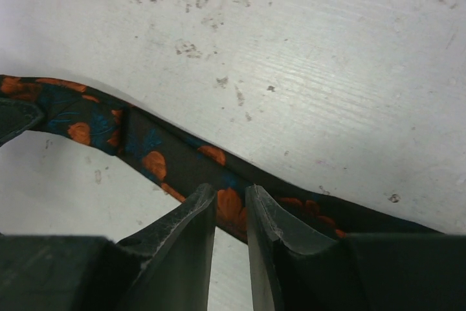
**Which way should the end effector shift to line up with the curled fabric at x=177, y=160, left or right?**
left

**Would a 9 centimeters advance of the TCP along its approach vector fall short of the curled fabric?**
no

